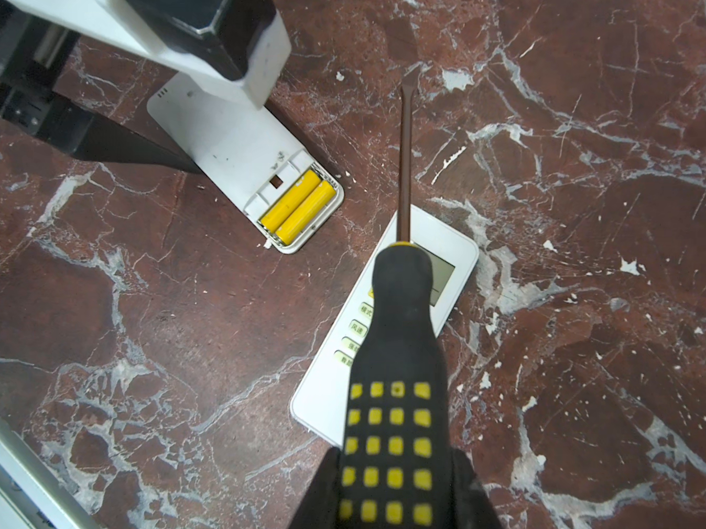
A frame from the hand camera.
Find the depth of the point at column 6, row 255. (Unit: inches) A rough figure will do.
~10 inches
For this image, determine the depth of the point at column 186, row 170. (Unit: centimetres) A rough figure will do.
~23 centimetres
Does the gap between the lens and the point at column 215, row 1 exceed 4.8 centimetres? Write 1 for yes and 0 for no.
1
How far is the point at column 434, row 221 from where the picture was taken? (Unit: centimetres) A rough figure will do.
~20 centimetres
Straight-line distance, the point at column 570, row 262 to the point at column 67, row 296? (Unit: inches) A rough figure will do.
~12 inches
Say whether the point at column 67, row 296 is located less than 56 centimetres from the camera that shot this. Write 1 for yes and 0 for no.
1
